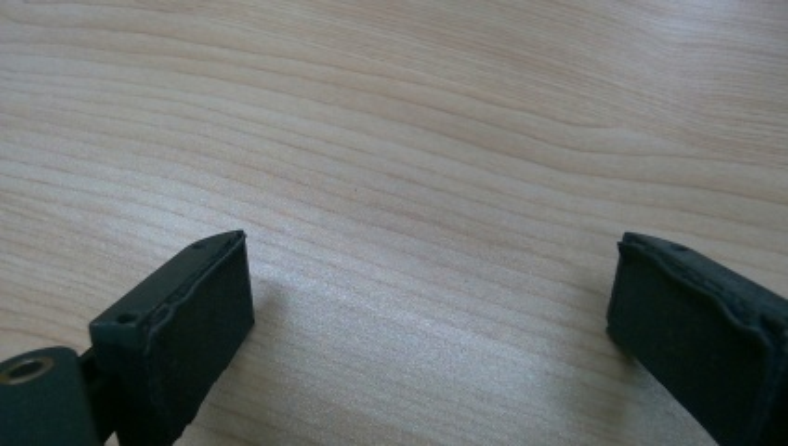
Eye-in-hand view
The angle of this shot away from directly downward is 26°.
